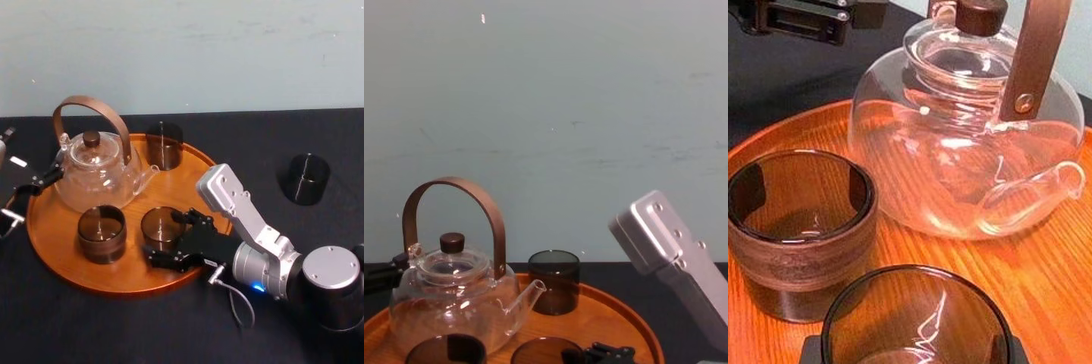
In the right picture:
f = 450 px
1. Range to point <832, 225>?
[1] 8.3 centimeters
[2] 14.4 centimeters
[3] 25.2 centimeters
3
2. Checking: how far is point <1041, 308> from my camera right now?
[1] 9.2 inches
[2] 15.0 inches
1
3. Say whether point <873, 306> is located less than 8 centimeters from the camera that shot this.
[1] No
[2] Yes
1
